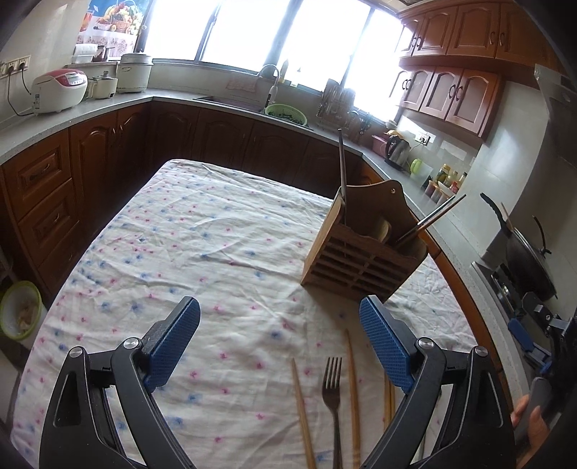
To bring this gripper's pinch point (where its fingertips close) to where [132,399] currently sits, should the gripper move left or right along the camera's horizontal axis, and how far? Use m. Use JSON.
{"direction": "left", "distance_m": 0.043}

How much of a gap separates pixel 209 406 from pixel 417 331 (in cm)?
35.0

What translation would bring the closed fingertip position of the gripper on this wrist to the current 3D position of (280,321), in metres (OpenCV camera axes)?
(0.003, 0.071, 0.133)

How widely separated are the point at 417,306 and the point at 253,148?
1.235 m

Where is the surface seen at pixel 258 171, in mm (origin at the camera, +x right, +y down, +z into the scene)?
(-123, -423, 1400)

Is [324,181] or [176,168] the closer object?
[176,168]

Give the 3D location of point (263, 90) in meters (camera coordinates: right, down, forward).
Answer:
(-0.116, -1.166, 1.504)

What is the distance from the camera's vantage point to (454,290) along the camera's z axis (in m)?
0.499

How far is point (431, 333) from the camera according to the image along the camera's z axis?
0.317m

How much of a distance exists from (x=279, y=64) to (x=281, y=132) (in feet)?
2.999

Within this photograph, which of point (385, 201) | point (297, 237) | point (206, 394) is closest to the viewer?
point (206, 394)

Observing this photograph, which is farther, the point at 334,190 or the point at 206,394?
the point at 334,190

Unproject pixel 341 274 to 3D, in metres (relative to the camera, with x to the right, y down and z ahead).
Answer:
(0.091, 0.053, 0.304)

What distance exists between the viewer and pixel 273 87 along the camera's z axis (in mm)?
1397

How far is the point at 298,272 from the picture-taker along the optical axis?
344 mm

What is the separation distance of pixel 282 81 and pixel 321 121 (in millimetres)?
457

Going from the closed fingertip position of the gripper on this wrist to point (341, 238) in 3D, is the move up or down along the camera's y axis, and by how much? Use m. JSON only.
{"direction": "up", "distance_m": 0.033}

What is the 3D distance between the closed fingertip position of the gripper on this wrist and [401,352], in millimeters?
80

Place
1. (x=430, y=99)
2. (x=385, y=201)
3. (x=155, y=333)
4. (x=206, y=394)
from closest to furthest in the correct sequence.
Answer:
(x=155, y=333), (x=206, y=394), (x=385, y=201), (x=430, y=99)

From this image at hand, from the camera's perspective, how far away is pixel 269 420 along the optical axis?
0.535 feet

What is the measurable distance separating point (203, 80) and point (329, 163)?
4.137 ft

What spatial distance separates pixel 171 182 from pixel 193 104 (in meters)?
1.001

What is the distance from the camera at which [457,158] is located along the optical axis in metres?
1.029

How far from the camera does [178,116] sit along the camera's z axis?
114.1 cm

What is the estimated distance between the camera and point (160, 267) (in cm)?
26.4

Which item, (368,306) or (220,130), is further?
(220,130)

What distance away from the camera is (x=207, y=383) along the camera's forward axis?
0.578ft
